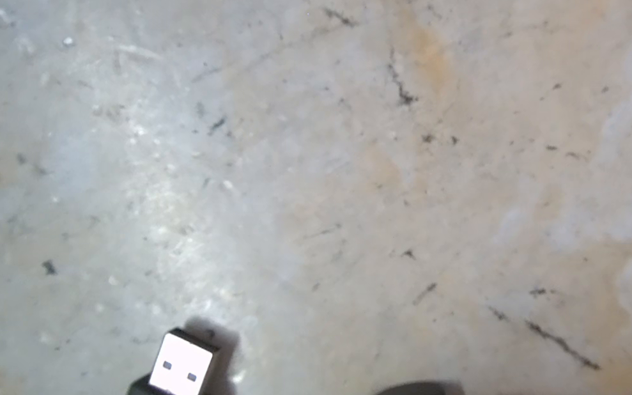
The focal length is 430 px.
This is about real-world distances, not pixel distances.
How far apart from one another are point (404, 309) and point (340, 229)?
0.022 metres

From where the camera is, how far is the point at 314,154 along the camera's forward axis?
0.329ft

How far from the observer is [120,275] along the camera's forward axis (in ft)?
0.377

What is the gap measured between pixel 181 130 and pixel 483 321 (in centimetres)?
8.0

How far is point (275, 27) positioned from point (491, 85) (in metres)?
0.050

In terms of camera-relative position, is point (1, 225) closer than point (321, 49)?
No

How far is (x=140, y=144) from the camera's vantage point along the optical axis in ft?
0.367

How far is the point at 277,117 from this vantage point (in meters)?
0.102

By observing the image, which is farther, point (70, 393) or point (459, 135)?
point (70, 393)

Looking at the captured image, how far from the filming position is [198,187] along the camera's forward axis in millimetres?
109

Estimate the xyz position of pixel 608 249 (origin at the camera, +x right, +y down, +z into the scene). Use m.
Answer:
(0.064, 0.011, 0.082)

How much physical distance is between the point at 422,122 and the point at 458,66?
14 mm

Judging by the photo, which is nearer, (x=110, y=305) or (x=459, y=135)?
(x=459, y=135)

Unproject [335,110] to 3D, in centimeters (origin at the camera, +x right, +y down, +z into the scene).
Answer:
(0.5, -1.8, 9.9)

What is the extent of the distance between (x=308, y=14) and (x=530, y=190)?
0.062 meters

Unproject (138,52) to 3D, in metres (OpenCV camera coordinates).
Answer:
(-0.038, -0.031, 0.111)

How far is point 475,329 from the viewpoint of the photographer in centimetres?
9.2

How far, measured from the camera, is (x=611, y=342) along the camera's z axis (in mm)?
83

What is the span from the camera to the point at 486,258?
9.0cm

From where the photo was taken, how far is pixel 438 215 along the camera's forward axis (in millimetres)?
93

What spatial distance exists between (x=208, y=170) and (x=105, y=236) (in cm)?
2.9
